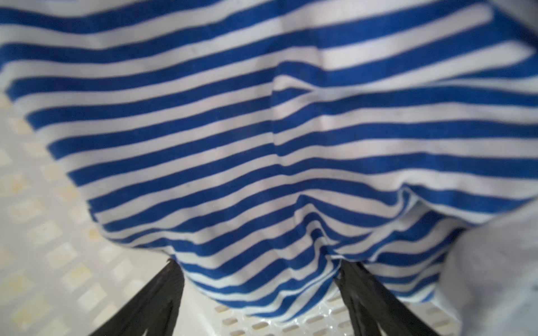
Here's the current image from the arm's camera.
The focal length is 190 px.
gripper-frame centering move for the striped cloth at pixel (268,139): 4 millimetres to the right, 61 millimetres up.
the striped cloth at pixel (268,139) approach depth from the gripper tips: 9 millimetres.
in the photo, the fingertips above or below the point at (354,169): Below.
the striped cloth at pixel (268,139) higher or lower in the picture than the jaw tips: Higher.
